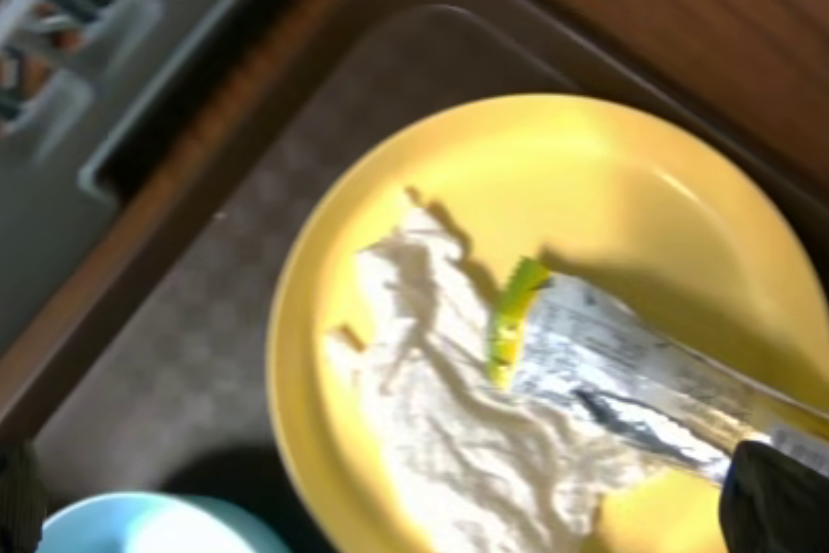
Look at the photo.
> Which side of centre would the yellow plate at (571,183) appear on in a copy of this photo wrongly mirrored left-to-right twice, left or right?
right
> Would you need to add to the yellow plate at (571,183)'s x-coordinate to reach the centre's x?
no
